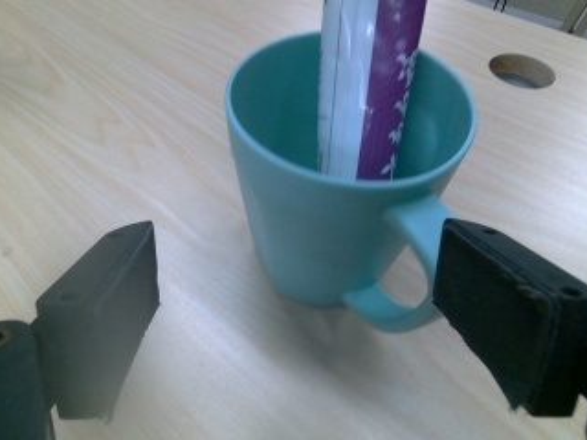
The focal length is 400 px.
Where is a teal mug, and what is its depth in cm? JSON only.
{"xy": [332, 211], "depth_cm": 12.6}
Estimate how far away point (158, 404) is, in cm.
17.3
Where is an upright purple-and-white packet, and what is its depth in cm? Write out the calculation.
Pixel: (373, 83)
Edges: (320, 84), (408, 91)
Size in the image = sqrt((408 - 320)**2 + (91 - 84)**2) = 88 px
Physical size ~ 3.3 cm
Depth = focal length * physical size / size in the image = 400 * 3.3 / 88 = 15.0 cm
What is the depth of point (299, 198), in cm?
12.7
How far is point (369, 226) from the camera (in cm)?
13.0
